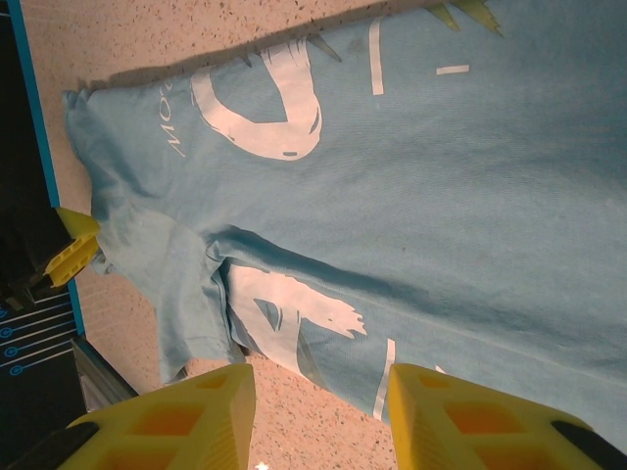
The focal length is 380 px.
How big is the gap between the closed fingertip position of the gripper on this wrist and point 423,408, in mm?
32

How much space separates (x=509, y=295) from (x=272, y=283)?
0.144m

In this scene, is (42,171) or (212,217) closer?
(212,217)

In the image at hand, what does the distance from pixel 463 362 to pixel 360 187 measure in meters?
0.095

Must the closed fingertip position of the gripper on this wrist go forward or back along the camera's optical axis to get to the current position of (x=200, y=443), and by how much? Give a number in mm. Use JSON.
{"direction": "back", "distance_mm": 36}

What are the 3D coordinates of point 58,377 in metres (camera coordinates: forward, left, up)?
(0.685, 0.464, -0.250)

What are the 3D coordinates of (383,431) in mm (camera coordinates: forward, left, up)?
(217, -39, -110)

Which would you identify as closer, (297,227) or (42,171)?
(297,227)

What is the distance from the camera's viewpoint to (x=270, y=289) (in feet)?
0.829

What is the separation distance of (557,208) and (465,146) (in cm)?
4.0

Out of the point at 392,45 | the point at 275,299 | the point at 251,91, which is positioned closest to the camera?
the point at 392,45

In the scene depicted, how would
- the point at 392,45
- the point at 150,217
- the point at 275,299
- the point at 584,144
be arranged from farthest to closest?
the point at 150,217
the point at 275,299
the point at 392,45
the point at 584,144

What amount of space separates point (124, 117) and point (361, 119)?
0.217 metres

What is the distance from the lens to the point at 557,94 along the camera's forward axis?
127mm

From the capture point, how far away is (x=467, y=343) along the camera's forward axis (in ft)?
0.555

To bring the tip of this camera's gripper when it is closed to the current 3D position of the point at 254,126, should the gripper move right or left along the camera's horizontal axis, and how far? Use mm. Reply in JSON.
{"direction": "left", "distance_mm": 35}

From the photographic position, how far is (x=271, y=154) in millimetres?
213

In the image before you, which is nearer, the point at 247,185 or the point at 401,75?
the point at 401,75

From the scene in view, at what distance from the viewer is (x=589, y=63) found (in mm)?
120

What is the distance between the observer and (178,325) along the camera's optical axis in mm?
341

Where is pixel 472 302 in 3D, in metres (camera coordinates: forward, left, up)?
(0.163, -0.067, -0.027)

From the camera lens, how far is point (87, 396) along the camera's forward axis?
0.704 m

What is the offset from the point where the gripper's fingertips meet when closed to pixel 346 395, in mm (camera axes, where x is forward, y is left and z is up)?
(132, -17, -57)

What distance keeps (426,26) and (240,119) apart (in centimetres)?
10.9

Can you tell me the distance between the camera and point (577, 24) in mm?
120

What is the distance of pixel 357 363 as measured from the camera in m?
0.215

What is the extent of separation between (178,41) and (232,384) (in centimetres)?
26.2
